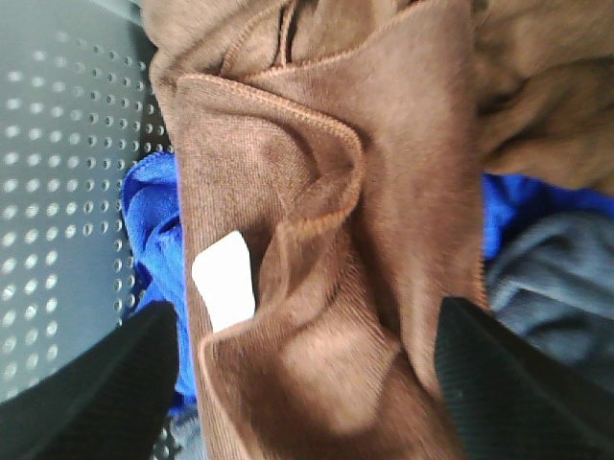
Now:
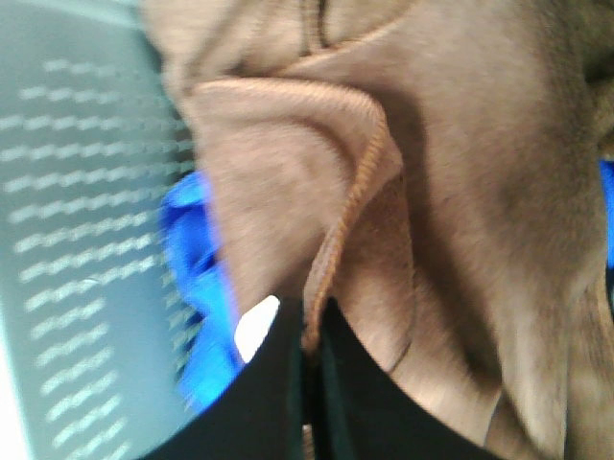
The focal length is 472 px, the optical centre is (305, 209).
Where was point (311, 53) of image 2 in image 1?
[280, 65]
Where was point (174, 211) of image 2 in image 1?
[134, 184]
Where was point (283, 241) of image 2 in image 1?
[240, 210]
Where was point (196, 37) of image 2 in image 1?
[187, 36]
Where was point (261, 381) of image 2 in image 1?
on the gripper
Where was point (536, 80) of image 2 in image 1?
[445, 107]
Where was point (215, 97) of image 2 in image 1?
[194, 87]
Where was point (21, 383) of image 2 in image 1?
out of view
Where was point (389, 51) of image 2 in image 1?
[341, 74]
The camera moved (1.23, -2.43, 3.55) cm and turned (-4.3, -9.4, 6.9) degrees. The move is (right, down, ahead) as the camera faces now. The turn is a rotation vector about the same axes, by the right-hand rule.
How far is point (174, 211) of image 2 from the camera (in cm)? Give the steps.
Same point in image 1: (134, 184)
Lens distortion: small
Corrected for the turn = (134, 184) rotated by (4.3, 9.4, -6.9) degrees = (213, 166)
Parallax in y = 166 − 211 = -45 px
Pixels from centre = 166 − 209 = -43 px
Depth = (focal length × move down − pixels from centre × move ahead) ÷ parallax = (472 × (-2.43) − (-43) × 3.55) ÷ (-45) = (-1146.96 − (-152.65)) ÷ (-45) = -994.31 ÷ (-45) = 22.1 cm
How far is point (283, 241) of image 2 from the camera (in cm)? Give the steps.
Same point in image 1: (240, 210)
Lens distortion: small
Corrected for the turn = (240, 210) rotated by (4.3, 9.4, -6.9) degrees = (316, 178)
Parallax in y = 178 − 241 = -63 px
Pixels from centre = 178 − 209 = -31 px
Depth = (focal length × move down − pixels from centre × move ahead) ÷ parallax = (472 × (-2.43) − (-31) × 3.55) ÷ (-63) = (-1146.96 − (-110.05)) ÷ (-63) = -1036.91 ÷ (-63) = 16.5 cm
